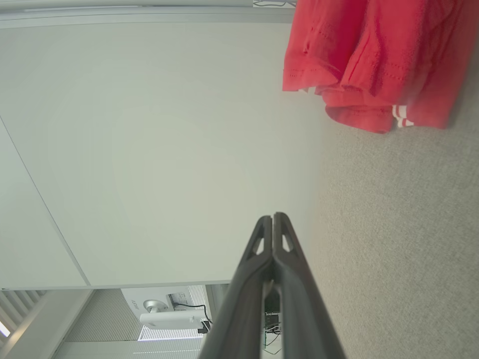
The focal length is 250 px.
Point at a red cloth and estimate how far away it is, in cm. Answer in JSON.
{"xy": [378, 51], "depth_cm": 14.0}
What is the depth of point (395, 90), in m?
0.141
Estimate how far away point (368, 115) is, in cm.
22.5
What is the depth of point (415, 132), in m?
0.187
